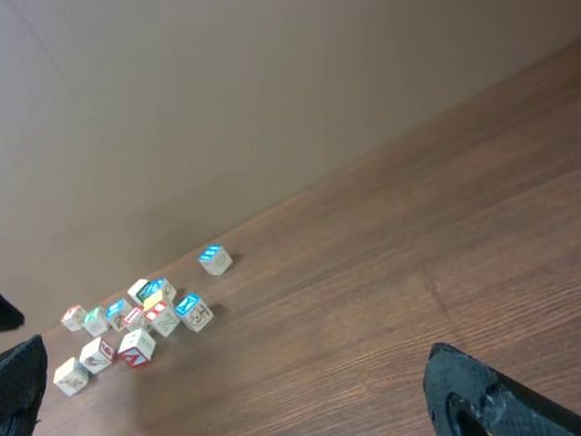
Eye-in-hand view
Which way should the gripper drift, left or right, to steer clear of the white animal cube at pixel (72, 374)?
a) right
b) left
a
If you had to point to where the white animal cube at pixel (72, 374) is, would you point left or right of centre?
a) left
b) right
a
